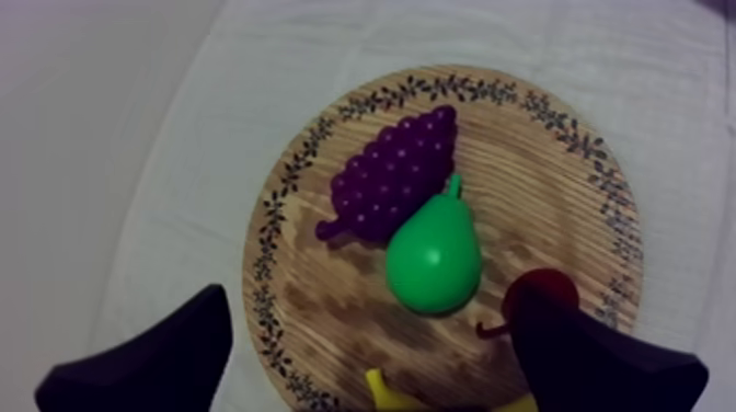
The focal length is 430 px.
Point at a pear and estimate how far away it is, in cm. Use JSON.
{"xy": [433, 255], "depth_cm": 26.6}
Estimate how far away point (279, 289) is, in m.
0.361
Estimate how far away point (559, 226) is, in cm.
29.4
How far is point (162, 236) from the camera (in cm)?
45.0
